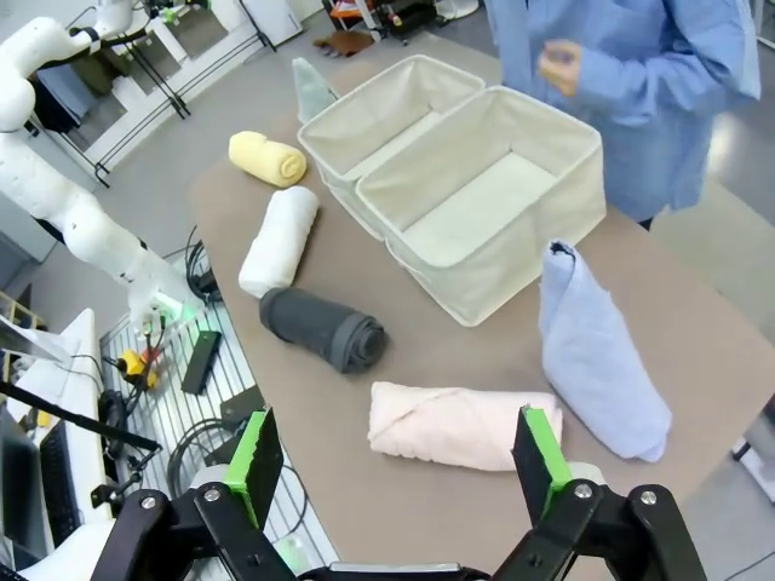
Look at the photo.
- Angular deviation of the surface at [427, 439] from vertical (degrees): 46
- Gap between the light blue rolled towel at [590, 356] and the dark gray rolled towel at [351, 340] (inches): 8.2
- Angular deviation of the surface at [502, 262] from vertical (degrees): 1
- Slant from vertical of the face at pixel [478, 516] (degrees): 90
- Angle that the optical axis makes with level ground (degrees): 53
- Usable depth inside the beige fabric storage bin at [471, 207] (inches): 5.6
